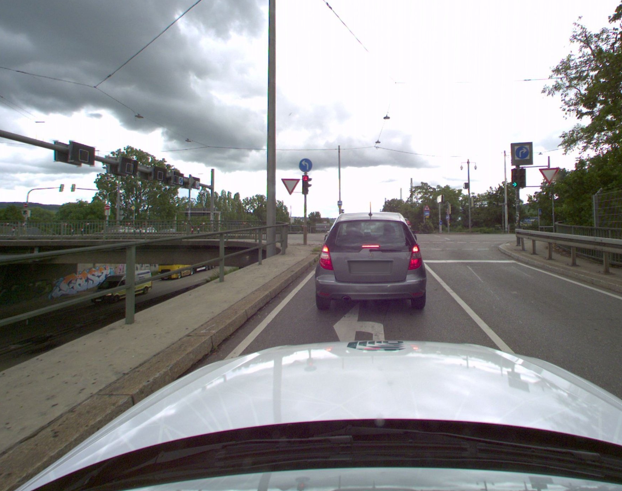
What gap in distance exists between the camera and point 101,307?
3660cm

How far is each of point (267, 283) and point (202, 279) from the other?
161 feet

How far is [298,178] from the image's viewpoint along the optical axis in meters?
15.8

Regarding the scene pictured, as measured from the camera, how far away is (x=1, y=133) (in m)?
20.4

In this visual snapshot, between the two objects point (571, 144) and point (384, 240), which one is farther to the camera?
point (571, 144)

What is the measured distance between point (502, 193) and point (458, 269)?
4441cm

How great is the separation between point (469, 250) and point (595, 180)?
5.97 metres

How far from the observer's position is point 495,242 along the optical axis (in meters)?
17.5

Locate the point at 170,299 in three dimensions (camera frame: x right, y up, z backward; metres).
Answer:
(-13.46, -5.09, -37.97)

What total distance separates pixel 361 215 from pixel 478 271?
4.71 meters

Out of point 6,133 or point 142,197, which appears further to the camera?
point 142,197

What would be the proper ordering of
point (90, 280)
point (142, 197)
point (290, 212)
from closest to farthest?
point (290, 212) → point (90, 280) → point (142, 197)

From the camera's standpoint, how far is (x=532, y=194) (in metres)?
46.2

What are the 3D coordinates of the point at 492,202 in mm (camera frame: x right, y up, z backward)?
(27445, 6284, -47272)

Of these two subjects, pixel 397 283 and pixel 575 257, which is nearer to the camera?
pixel 397 283

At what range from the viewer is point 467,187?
88.2 feet

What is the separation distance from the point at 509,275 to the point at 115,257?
64.6 ft

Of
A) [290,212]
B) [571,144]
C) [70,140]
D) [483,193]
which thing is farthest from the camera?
[483,193]

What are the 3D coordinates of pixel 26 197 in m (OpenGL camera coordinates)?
(-35.71, 6.49, -50.99)

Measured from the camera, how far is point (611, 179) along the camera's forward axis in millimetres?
13569

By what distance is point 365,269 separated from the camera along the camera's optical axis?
532 cm

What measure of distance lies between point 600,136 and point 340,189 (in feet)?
105

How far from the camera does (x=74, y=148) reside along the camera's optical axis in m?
24.2
